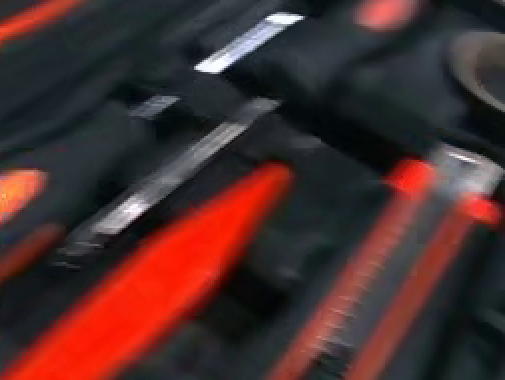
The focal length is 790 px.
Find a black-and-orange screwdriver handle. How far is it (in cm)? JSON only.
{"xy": [174, 273], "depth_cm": 18.3}
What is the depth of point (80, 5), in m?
0.242
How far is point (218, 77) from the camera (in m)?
0.237
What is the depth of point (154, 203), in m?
0.197
